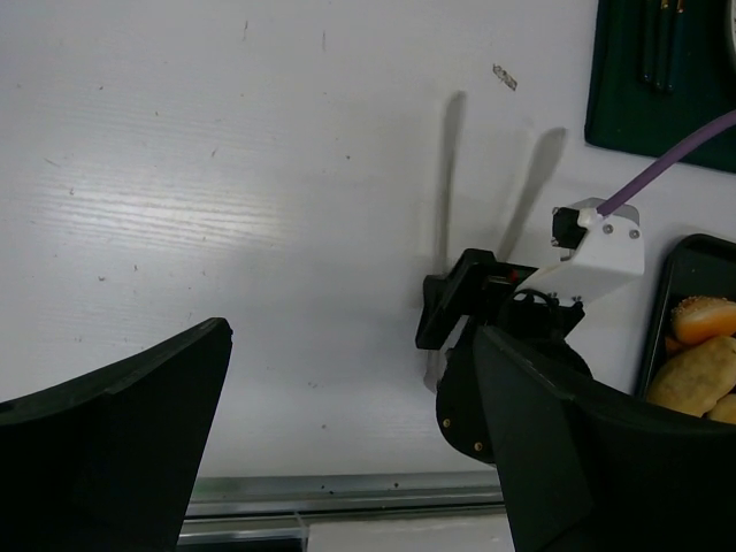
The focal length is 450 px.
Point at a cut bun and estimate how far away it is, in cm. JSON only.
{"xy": [702, 319], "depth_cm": 45.4}
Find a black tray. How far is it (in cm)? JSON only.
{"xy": [698, 267], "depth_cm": 50.2}
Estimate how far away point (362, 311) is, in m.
0.405
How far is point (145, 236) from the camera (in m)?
0.355
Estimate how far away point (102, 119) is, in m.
0.341
